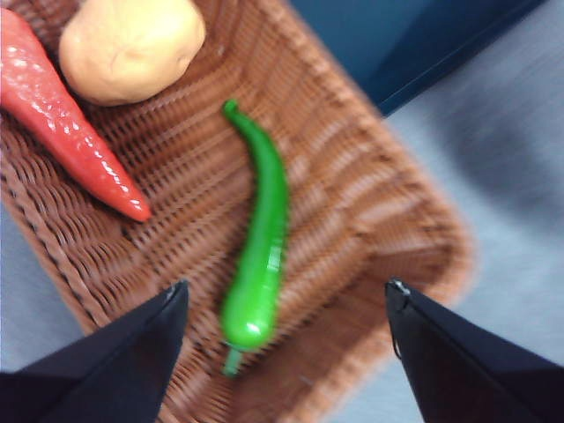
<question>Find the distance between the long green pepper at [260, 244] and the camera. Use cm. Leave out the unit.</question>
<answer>24.1</answer>
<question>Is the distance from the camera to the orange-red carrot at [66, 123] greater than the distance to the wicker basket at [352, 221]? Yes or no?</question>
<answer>No.</answer>
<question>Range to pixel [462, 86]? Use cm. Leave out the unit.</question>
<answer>31.6</answer>
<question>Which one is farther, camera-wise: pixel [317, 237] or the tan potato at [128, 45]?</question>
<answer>pixel [317, 237]</answer>
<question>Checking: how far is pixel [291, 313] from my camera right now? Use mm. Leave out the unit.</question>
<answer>262</answer>
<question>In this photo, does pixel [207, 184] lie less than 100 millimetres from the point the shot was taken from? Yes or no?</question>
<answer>No.</answer>
